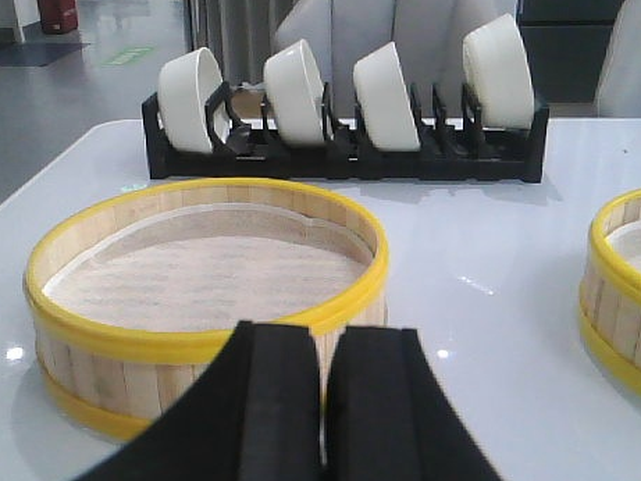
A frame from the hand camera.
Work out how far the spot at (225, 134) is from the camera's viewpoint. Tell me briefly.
About 76.3 cm.
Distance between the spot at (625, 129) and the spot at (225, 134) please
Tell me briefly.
They're about 49.1 cm apart.
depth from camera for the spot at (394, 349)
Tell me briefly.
Its depth is about 10.7 cm.
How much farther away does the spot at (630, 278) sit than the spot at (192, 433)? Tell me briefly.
Around 29.8 cm, I think.
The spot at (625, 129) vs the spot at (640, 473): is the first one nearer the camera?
nope
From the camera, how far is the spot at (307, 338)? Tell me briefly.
Maybe 10.9 cm.
